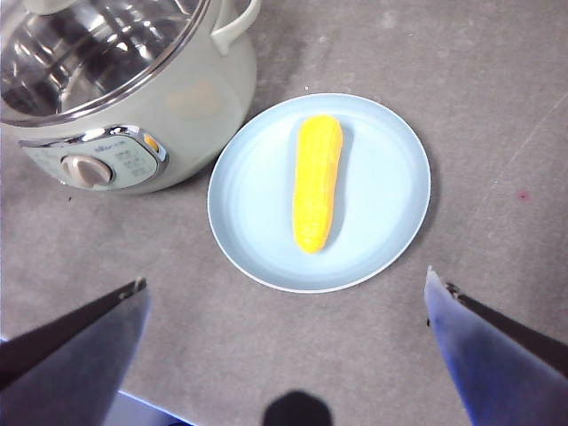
Moving from the lid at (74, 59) to the corn, does the horizontal pixel coordinate increase? -> yes
If you counted objects on each side of the photo's vertical midline, which side's count, right or left, would include the knob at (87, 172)? -> left
Would you advise leaving a smaller empty area for the plate at (383, 177) than for the knob on a desk? -> no
For the sentence 'the knob is ___ than the plate at (383, 177)', which word would give a correct statement, bigger or smaller? -> smaller
Which side of the image centre is crowded by the knob, left or right? -> left
Scanning the photo from the right edge inward, does the lid show up later than the corn? -> yes
